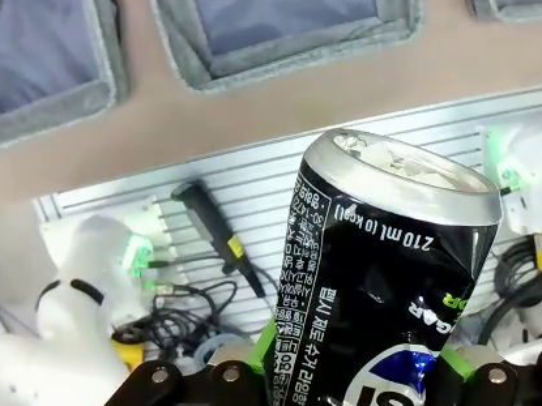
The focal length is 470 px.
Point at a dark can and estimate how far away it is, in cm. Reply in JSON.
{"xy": [393, 223], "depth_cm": 9.5}
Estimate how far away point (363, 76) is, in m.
0.593
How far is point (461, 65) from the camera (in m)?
0.597
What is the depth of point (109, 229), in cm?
77.6
